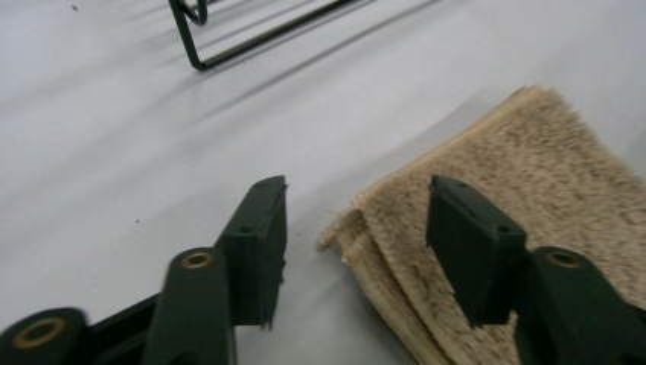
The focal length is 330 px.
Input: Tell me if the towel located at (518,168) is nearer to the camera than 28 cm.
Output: Yes
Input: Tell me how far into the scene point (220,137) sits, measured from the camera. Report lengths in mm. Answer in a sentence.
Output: From the viewpoint of this photo, point (220,137) is 147 mm away.
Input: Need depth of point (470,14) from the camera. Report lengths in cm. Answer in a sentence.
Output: Relative to the camera, point (470,14) sits at a depth of 20.9 cm.
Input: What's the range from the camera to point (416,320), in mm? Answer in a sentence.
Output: The camera sees point (416,320) at a depth of 98 mm.
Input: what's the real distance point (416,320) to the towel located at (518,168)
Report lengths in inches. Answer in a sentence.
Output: The straight-line distance between point (416,320) and the towel located at (518,168) is 3.3 in.
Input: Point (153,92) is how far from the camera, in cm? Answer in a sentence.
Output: From where the picture was taken, point (153,92) is about 15.3 cm away.
